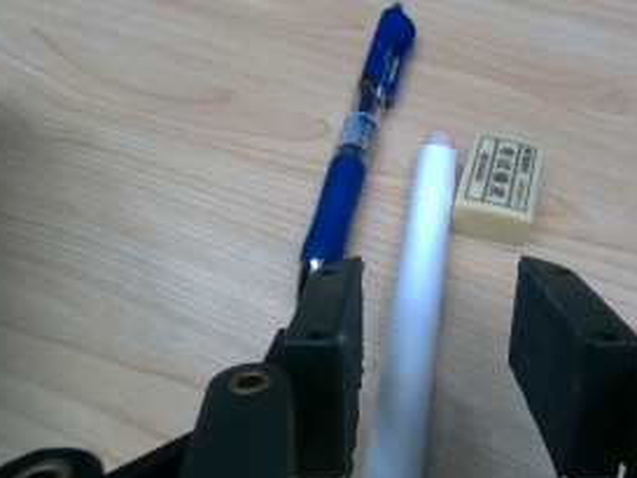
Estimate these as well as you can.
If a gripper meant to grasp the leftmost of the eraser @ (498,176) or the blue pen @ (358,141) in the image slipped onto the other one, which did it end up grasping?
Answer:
The eraser
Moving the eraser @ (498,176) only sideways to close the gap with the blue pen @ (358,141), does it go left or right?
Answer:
Left
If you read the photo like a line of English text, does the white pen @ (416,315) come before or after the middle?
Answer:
After
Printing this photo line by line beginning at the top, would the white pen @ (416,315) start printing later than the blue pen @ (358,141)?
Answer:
Yes
